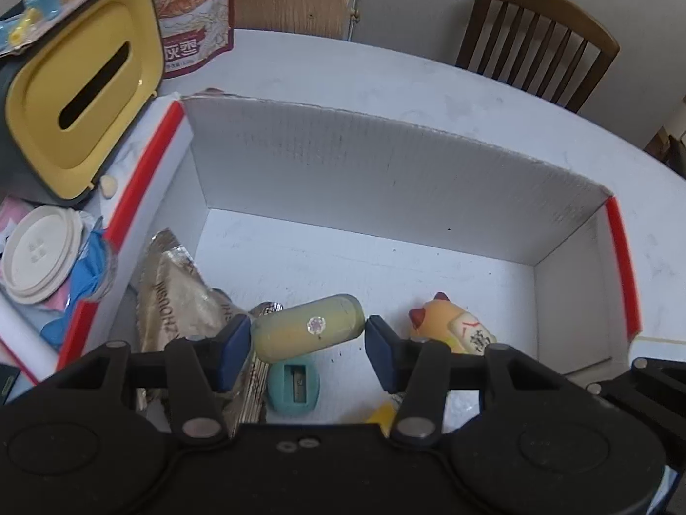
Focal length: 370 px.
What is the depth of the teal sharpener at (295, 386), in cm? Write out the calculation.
Physical size ≈ 3.0 cm
Opposite edges: (267, 386), (319, 386)
Apparent size = 319 - 267 = 52 px
Distance from the camera = focal length * physical size / apparent size = 370 * 3.0 / 52 = 21.3 cm
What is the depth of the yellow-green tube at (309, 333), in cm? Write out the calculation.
Physical size ≈ 2.0 cm
Opposite edges: (301, 305), (314, 351)
Apparent size = sqrt((314 - 301)^2 + (351 - 305)^2) = 48 px
Distance from the camera = focal length * physical size / apparent size = 370 * 2.0 / 48 = 15.4 cm
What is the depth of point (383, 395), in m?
0.219
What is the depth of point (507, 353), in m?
0.086
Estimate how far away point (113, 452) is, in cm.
4.8
